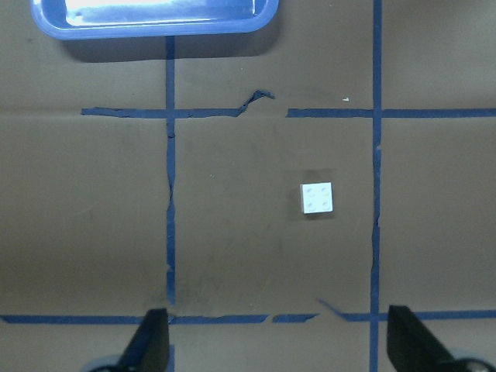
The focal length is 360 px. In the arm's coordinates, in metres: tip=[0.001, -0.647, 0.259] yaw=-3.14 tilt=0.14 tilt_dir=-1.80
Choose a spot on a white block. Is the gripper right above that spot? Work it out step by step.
White block: at (315, 194)
Spot straight below the gripper: (254, 240)
Offset right in the picture ≈ 0.068 m
Offset up in the picture ≈ 0.053 m
Picture right, in the arm's axes = (cos(yaw), sin(yaw)) = (cos(-3.14), sin(-3.14)) = (-1.000, -0.002)
Picture up, in the arm's axes = (-sin(yaw), cos(yaw)) = (0.002, -1.000)
Move = offset right * picture right + offset up * picture up = 0.068 * (-1.000, -0.002) + 0.053 * (0.002, -1.000) = (-0.068, -0.053) m
Goal = tip + move = (0.001, -0.647) + (-0.068, -0.053) = (-0.067, -0.700) m
Length of the move = sqrt((-0.068)^2 + (-0.053)^2) = 0.086 m
Lined up (within 0.02 m)? 0.086 >= 0.02, so no
